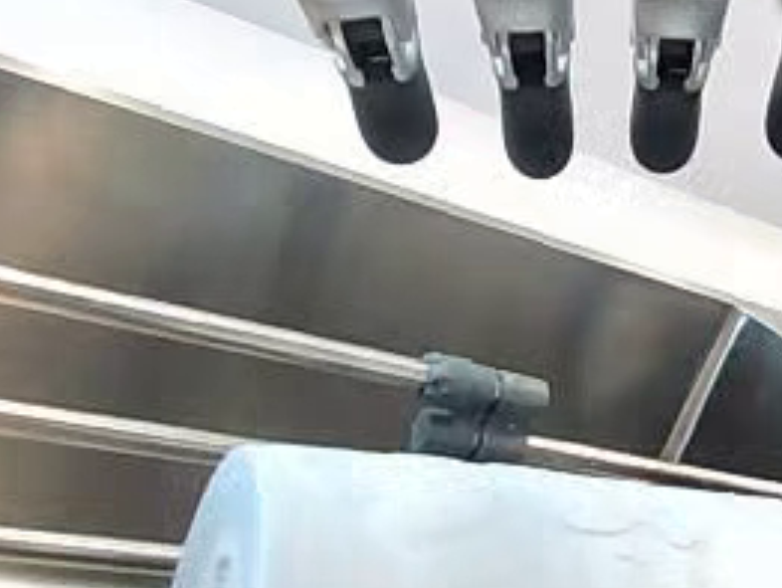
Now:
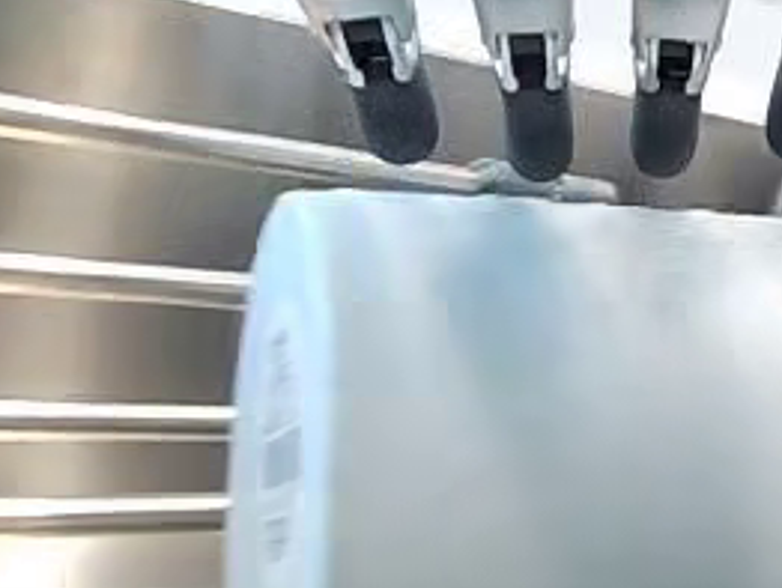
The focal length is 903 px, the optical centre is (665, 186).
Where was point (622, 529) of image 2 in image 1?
out of view
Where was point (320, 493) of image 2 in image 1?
out of view
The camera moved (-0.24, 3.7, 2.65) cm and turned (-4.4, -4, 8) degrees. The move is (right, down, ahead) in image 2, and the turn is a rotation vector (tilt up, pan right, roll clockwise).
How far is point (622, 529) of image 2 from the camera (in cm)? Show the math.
Same point in image 1: out of view, so can't triangulate
Estimated depth ≈ 9.8 cm
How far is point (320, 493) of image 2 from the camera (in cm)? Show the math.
Same point in image 1: out of view, so can't triangulate
Estimated depth ≈ 9.1 cm
